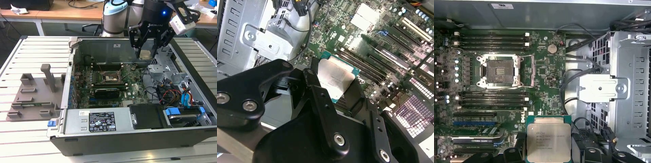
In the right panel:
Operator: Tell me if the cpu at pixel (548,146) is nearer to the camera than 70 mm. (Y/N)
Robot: N
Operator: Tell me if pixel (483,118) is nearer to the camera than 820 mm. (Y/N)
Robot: Y
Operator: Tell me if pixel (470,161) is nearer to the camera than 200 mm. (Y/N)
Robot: Y
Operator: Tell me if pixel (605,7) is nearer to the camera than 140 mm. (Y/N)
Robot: N
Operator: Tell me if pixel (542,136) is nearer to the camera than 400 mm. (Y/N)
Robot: Y
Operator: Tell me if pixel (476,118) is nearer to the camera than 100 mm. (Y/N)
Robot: N
